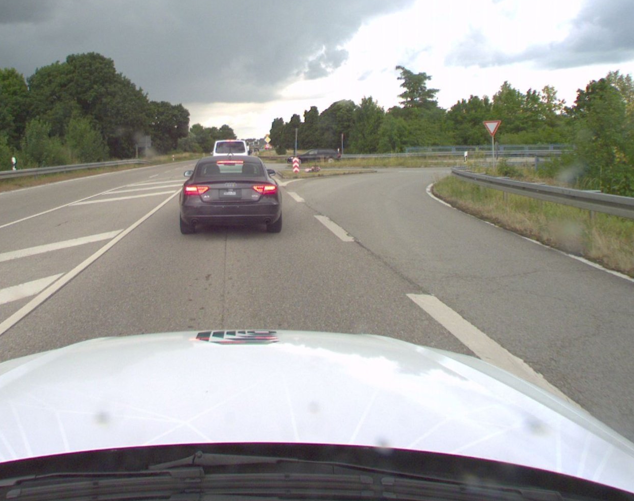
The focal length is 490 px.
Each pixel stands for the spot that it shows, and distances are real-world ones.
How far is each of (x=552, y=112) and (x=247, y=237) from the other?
227 feet

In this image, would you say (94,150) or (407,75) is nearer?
(94,150)

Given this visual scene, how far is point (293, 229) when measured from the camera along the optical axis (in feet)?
30.2

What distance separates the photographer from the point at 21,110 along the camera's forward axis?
151 ft

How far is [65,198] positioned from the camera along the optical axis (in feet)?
48.4

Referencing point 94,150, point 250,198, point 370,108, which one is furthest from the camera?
point 370,108

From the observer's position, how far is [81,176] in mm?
26339

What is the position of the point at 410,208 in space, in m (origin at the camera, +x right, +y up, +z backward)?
(2.18, 1.05, -12.61)

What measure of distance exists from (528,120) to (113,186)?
56084mm

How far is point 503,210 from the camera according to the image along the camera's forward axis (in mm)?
11259

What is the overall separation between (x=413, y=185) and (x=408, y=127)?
3214cm

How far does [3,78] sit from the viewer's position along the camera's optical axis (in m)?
46.3

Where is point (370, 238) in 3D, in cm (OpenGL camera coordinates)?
(81, 23, -844)

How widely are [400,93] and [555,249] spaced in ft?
168

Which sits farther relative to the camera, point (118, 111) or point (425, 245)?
point (118, 111)

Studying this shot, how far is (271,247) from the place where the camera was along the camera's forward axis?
7.68 meters

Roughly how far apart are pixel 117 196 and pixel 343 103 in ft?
215

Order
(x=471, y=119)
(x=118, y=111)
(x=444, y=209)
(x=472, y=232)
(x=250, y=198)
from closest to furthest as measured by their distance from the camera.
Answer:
1. (x=250, y=198)
2. (x=472, y=232)
3. (x=444, y=209)
4. (x=118, y=111)
5. (x=471, y=119)

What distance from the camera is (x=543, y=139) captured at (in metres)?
51.2

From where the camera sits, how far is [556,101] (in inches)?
2741

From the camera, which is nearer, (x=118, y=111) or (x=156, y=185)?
(x=156, y=185)

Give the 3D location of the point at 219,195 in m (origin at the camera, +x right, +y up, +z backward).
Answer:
(-1.60, 0.86, -7.88)

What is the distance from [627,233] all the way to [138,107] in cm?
4946
